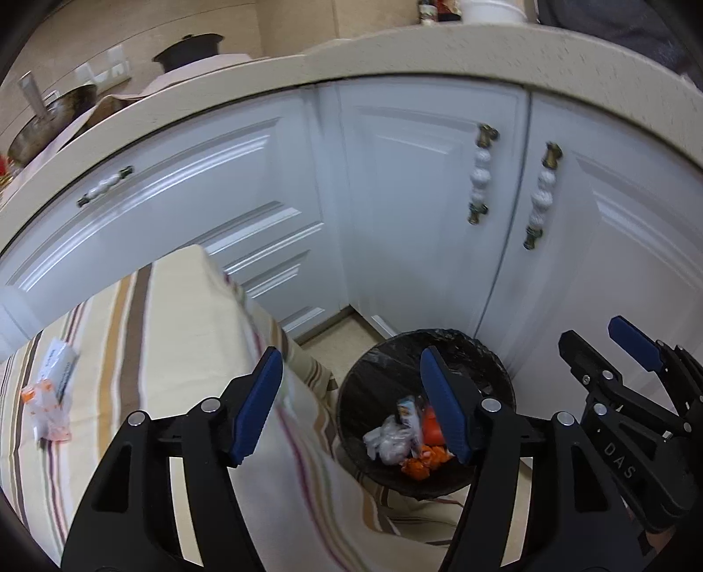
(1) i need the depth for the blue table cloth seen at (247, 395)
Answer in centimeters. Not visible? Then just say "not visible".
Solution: not visible
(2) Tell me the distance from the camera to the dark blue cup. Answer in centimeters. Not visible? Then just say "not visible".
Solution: not visible
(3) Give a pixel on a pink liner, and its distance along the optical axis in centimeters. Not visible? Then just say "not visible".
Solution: not visible
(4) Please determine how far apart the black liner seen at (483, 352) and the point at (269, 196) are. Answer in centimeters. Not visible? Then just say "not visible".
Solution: roughly 48.8 cm
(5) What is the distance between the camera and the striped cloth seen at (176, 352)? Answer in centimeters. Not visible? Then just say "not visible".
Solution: roughly 17.9 cm
